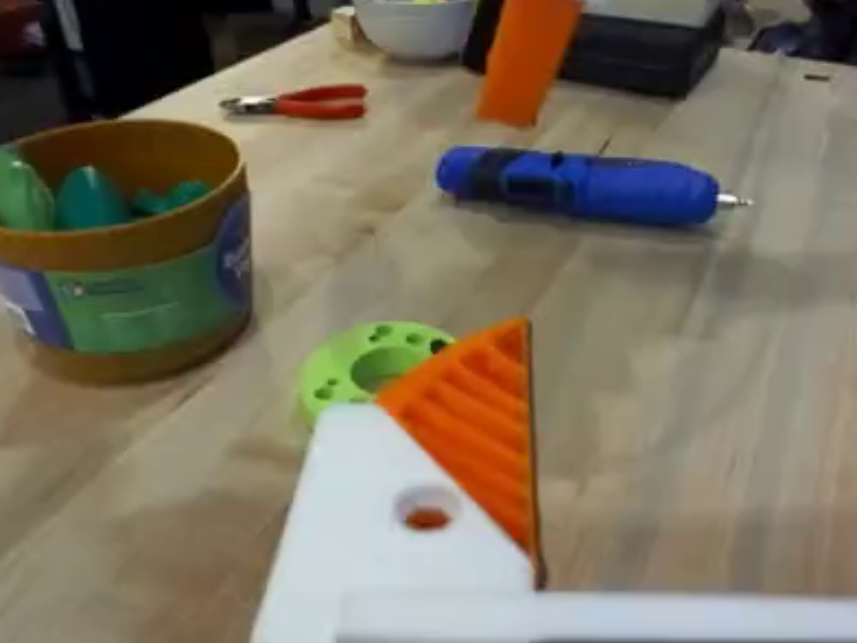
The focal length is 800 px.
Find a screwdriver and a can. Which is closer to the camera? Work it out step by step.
Screwdriver: pixel (573, 184), depth ≈ 56.4 cm
Can: pixel (108, 248), depth ≈ 36.8 cm
Comparison: 36.8 < 56.4
Answer: can
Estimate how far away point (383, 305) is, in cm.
49.2
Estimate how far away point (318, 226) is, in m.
0.572
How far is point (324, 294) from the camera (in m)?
0.502
